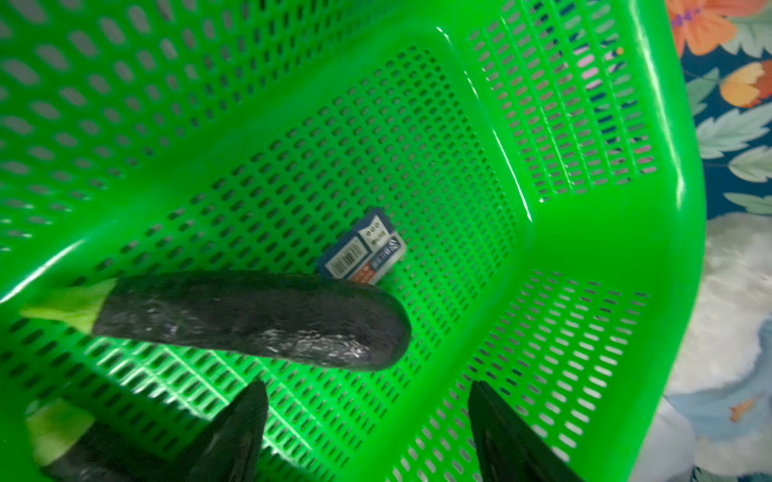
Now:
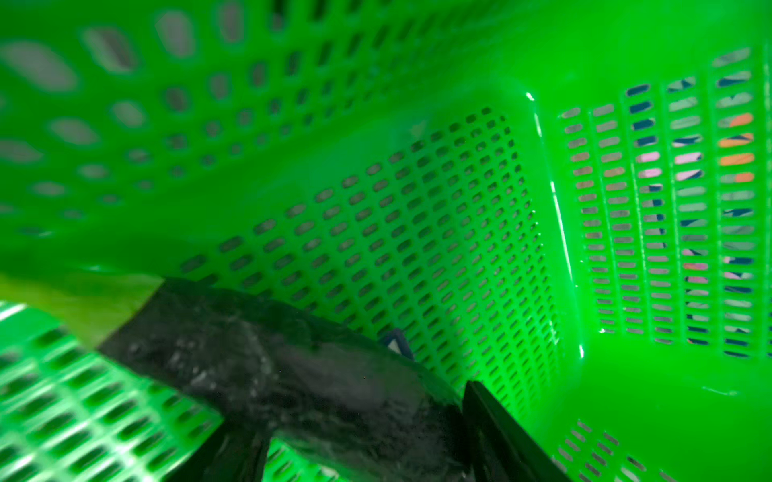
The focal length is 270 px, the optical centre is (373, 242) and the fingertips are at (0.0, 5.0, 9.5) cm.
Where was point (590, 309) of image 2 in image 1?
[528, 185]
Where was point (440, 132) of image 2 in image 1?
[380, 69]
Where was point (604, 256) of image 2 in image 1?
[525, 137]
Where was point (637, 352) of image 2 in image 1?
[567, 206]
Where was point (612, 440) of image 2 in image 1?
[557, 275]
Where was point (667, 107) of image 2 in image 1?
[529, 12]
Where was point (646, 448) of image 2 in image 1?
[585, 270]
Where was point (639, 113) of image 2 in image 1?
[515, 22]
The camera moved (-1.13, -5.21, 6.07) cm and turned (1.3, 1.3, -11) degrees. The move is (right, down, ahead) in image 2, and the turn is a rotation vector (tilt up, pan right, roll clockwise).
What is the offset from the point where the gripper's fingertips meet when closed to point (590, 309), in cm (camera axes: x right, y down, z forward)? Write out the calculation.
Match in image 1: (528, 185)
Lens distortion: small, but non-square pixels can throw off triangulation
Depth ≈ 18.0 cm
Right of the camera ≈ 14.6 cm
Down from the camera ≈ 4.2 cm
Offset = (right, down, depth) − fingertips = (14.6, 4.2, 18.0) − (0.0, 5.0, 9.5) = (14.6, -0.8, 8.5) cm
Would the fingertips close on that exact spot? no
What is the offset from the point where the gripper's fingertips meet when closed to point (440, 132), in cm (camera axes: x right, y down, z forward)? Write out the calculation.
Match in image 1: (380, 69)
Lens distortion: small, but non-square pixels can throw off triangulation
Depth ≈ 12.4 cm
Right of the camera ≈ 3.1 cm
Down from the camera ≈ -4.7 cm
Offset = (right, down, depth) − fingertips = (3.1, -4.7, 12.4) − (0.0, 5.0, 9.5) = (3.1, -9.7, 2.9) cm
Would the fingertips close on that exact spot? no
